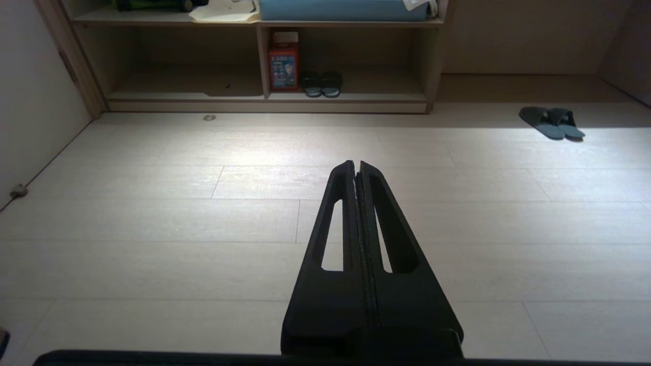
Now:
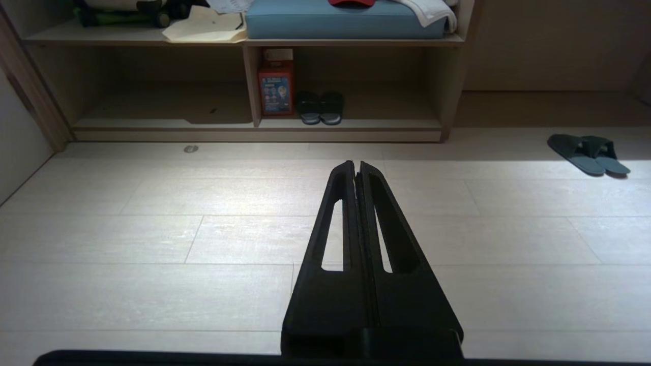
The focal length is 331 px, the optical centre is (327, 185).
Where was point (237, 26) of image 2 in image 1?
[251, 10]
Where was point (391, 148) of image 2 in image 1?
[382, 117]
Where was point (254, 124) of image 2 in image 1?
[264, 96]
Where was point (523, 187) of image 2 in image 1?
[494, 147]
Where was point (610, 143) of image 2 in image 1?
[570, 113]
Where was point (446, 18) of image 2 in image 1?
[428, 3]
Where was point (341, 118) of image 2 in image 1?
[339, 92]
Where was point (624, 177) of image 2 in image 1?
[580, 140]
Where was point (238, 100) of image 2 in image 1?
[250, 76]
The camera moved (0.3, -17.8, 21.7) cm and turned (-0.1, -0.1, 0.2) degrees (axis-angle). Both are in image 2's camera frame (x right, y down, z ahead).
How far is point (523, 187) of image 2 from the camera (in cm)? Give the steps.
Same point in image 1: (494, 147)
Lens distortion: small
With the camera's turn undone = (494, 147) rotated by (0.1, 0.1, -0.2) degrees = (495, 146)
Parallax in y = 146 - 187 = -41 px
Pixels from centre = 146 - 185 = -39 px
Depth = (focal length * move down - pixels from centre * move ahead) / parallax = (331 * (-17.8) - (-39) * 21.7) / (-41) = (-5891.8 - (-846.3)) / (-41) = -5045.5 / (-41) = 123.1 cm
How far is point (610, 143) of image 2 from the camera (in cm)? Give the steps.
Same point in image 1: (570, 113)
Lens distortion: small
With the camera's turn undone = (570, 113) rotated by (0.1, 0.1, -0.2) degrees = (571, 111)
Parallax in x = 571 - 610 = -39 px
Pixels from centre = 571 - 327 = 244 px
Depth = (focal length * move right - pixels from centre * move ahead) / parallax = (331 * 0.3 - 244 * 21.7) / (-39) = (99.3 - 5294.8) / (-39) = -5195.5 / (-39) = 133.2 cm
